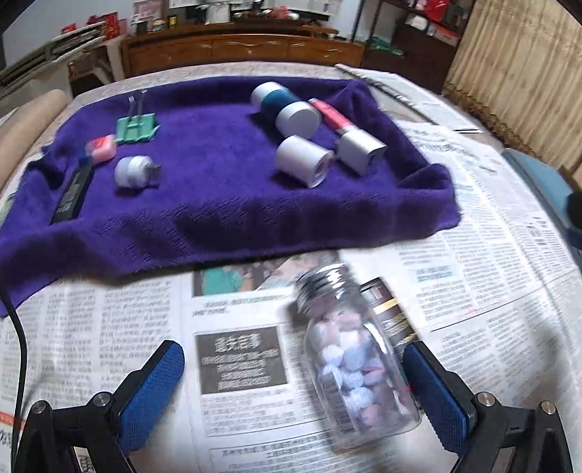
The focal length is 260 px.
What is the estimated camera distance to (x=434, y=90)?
215.2 centimetres

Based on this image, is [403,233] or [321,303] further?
[403,233]

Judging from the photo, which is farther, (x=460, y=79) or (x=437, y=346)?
(x=460, y=79)

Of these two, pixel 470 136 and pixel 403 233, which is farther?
pixel 470 136

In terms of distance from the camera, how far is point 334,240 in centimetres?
15.6

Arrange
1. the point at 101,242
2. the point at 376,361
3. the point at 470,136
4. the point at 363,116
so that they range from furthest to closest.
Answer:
the point at 470,136, the point at 363,116, the point at 101,242, the point at 376,361

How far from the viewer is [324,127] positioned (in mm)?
254

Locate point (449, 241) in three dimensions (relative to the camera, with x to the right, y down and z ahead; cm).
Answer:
(12.8, 0.1, 18.6)

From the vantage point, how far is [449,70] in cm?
195.6

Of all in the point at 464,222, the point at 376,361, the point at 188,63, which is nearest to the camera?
the point at 376,361

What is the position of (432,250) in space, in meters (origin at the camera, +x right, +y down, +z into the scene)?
(0.105, 0.008, 0.175)

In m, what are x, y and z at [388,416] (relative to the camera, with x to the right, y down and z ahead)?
(0.038, 0.067, 0.078)

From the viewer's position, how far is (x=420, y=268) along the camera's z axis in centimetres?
16.4

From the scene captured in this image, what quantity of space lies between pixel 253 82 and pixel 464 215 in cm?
25.9

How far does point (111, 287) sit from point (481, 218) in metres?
0.315

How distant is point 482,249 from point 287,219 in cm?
17.9

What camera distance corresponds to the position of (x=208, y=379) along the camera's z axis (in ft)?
0.347

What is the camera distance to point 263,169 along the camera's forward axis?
0.645 ft

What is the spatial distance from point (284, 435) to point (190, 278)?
0.312ft

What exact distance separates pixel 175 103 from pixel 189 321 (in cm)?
24.5

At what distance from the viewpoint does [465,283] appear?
0.530 ft

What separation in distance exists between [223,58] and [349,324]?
2.074 metres

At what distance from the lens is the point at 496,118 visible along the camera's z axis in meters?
1.745
